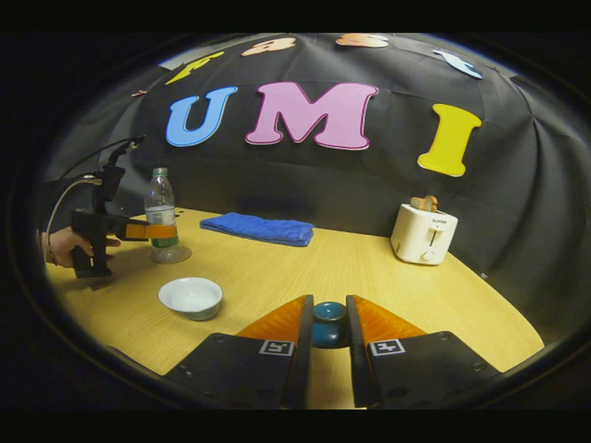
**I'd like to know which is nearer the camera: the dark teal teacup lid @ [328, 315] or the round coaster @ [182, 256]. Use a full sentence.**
Between the dark teal teacup lid @ [328, 315] and the round coaster @ [182, 256], the one more in the foreground is the dark teal teacup lid.

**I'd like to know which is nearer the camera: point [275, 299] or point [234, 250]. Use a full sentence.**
Between point [275, 299] and point [234, 250], the one more in the foreground is point [275, 299].

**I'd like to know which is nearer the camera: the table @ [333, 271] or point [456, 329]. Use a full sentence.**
Between the table @ [333, 271] and point [456, 329], the one more in the foreground is point [456, 329].

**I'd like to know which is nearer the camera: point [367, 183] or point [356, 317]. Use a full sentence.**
Between point [367, 183] and point [356, 317], the one more in the foreground is point [356, 317].

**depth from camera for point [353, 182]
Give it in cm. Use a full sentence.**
The distance from the camera to point [353, 182] is 51.7 cm.

